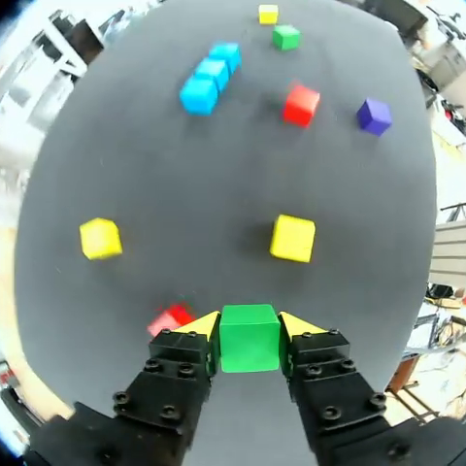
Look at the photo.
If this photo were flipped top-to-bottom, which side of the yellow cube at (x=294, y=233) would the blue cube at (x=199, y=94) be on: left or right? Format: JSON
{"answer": "left"}

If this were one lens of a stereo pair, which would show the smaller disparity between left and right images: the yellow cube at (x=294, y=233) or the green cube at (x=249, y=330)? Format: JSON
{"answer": "the yellow cube"}

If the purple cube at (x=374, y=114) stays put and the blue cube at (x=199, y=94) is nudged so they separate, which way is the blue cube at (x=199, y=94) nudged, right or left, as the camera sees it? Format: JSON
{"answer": "left"}

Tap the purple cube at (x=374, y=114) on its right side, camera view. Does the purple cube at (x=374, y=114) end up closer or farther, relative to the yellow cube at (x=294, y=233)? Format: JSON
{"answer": "closer"}

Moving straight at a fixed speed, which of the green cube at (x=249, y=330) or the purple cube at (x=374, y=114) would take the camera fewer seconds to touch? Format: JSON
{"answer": "the green cube"}

